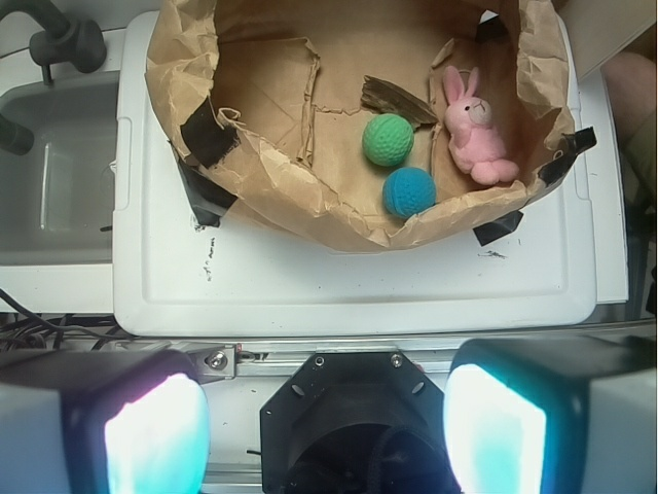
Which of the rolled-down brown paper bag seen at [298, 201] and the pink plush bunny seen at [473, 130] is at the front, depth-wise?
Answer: rolled-down brown paper bag
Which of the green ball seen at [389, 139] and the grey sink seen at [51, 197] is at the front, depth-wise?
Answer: green ball
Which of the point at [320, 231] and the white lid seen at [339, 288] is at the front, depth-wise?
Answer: point at [320, 231]
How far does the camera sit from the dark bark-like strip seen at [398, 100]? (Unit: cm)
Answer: 27.4
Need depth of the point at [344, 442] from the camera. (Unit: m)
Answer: 0.202
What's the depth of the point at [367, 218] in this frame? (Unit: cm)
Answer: 28.5
